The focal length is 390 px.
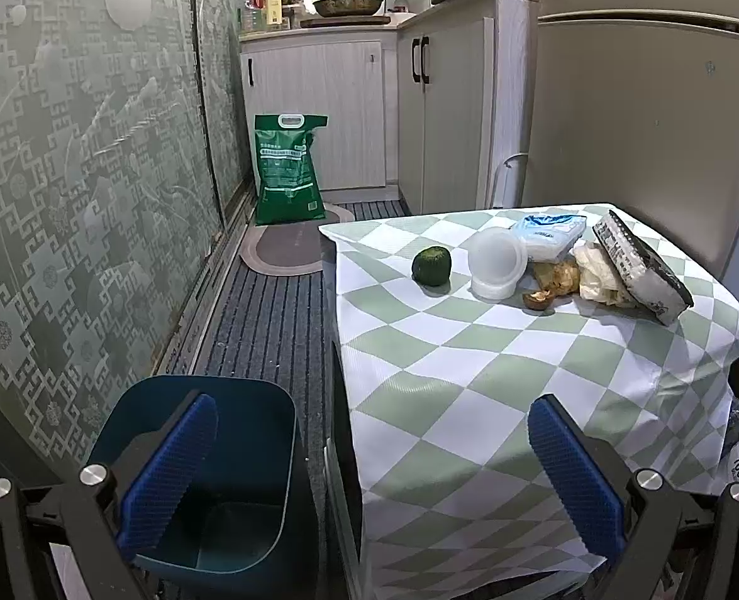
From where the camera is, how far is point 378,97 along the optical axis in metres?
1.32

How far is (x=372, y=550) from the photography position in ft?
0.52

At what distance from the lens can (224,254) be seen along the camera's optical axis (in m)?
1.05

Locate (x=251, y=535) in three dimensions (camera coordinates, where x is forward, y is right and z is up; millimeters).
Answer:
(488, -178, -360)

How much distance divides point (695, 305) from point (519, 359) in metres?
0.16

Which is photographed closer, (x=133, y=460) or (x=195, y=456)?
(x=133, y=460)

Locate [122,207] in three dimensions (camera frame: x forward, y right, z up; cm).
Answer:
(52.0, -40.0, 14.6)

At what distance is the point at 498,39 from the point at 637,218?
0.38 m

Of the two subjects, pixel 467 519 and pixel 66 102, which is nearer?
pixel 467 519

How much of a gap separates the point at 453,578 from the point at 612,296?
0.20m

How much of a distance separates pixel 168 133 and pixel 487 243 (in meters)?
0.74

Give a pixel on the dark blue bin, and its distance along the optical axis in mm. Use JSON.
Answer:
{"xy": [222, 472], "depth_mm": 491}

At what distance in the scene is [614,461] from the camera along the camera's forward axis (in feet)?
0.24

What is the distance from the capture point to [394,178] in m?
1.53

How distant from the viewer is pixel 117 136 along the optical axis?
1.593ft

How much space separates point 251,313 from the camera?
37.99 inches

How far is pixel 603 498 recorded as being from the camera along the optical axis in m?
0.06

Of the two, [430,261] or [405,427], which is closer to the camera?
[405,427]
